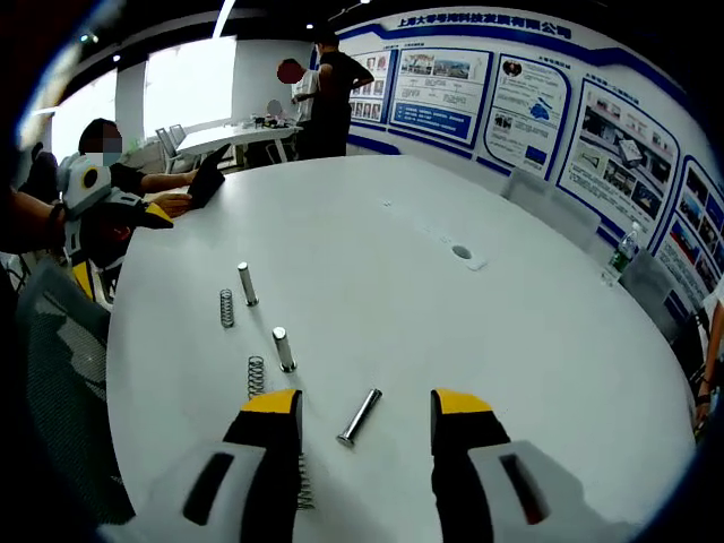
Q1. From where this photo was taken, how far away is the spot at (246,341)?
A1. 22.7 centimetres

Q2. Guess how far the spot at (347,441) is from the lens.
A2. 16.0 centimetres

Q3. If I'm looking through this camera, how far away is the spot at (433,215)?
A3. 52.9 centimetres

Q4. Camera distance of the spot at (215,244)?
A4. 34.8 centimetres

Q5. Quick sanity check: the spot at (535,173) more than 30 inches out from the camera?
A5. yes

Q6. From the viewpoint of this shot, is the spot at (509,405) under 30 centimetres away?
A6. yes

